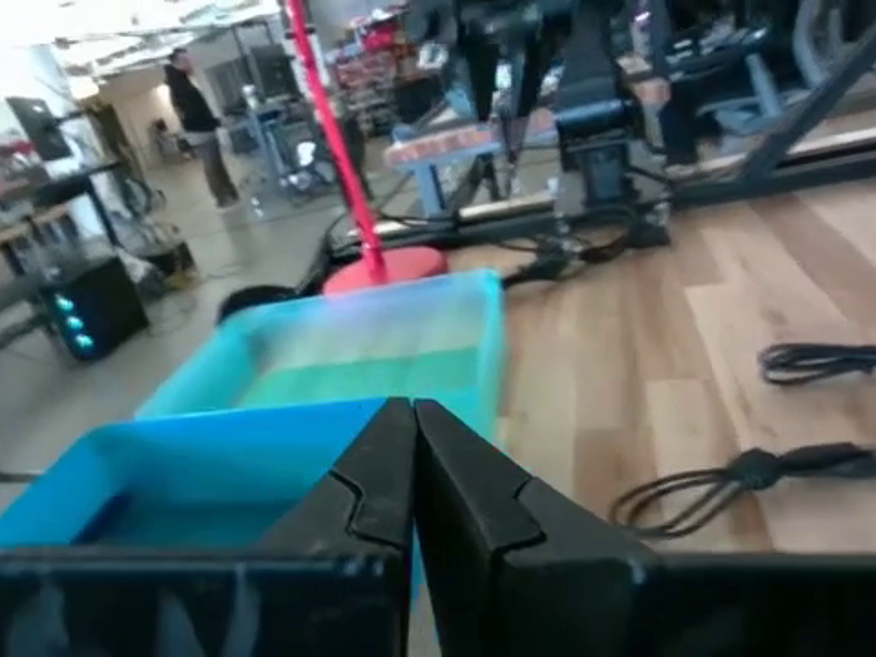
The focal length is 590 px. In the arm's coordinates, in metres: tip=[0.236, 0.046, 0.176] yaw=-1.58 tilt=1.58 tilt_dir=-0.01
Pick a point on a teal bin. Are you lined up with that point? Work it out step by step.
Teal bin: at (395, 340)
Going straight down, the gripper lands: below the picture
Error right in the picture: about -0.021 m
Error up in the picture: about 0.406 m
Picture right, in the arm's axes = (cos(yaw), sin(yaw)) = (cos(-1.58), sin(-1.58)) = (-0.009, -1.000)
Picture up, in the arm's axes = (-sin(yaw), cos(yaw)) = (1.000, -0.009)
Move = error right * picture right + error up * picture up = -0.021 * (-0.009, -1.000) + 0.406 * (1.000, -0.009) = (0.406, 0.017) m
New position = tip + move = (0.236, 0.046) + (0.406, 0.017) = (0.642, 0.063) m
Length of the move = sqrt(0.406^2 + 0.017^2) = 0.406 m
Lined up (within 0.02 m)? 0.406 >= 0.02, so no
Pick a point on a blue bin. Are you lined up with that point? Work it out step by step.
Blue bin: at (212, 473)
Going straight down, the gripper lands: below the picture
Error right in the picture: about -0.156 m
Error up in the picture: about 0.251 m
Picture right, in the arm's axes = (cos(yaw), sin(yaw)) = (cos(-1.58), sin(-1.58)) = (-0.009, -1.000)
Picture up, in the arm's axes = (-sin(yaw), cos(yaw)) = (1.000, -0.009)
Move = error right * picture right + error up * picture up = -0.156 * (-0.009, -1.000) + 0.251 * (1.000, -0.009) = (0.252, 0.154) m
New position = tip + move = (0.236, 0.046) + (0.252, 0.154) = (0.488, 0.200) m
Length of the move = sqrt(0.252^2 + 0.154^2) = 0.295 m
Lined up (within 0.02 m)? 0.295 >= 0.02, so no
